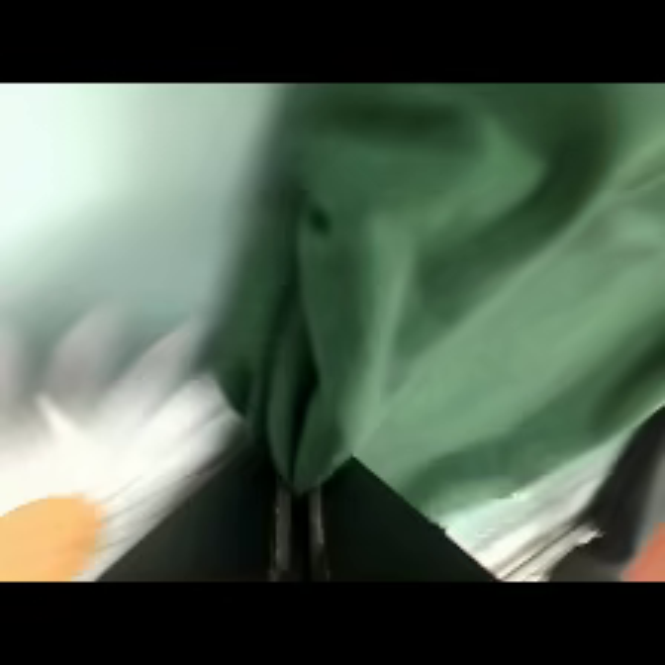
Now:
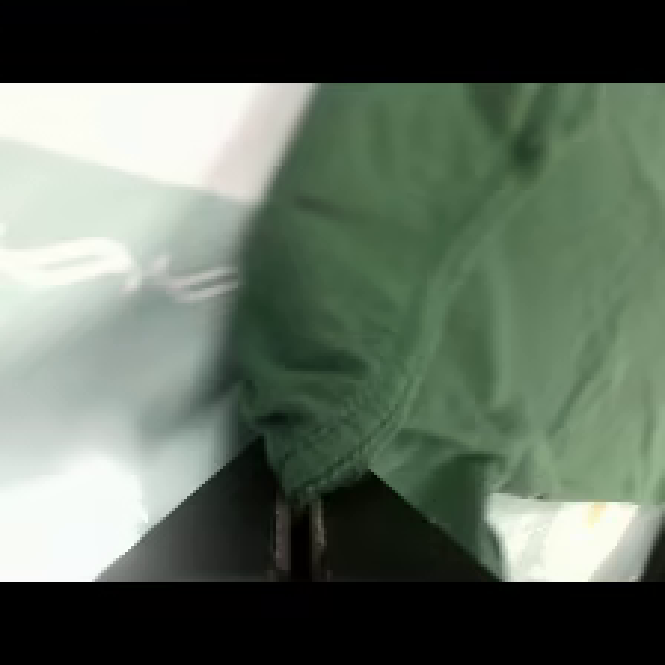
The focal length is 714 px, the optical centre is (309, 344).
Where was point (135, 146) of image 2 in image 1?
out of view
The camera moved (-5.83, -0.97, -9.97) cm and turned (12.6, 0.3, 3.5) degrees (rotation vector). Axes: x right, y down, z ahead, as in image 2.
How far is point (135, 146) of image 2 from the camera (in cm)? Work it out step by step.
In image 1: out of view, so can't triangulate
Estimated depth ≈ 14.1 cm
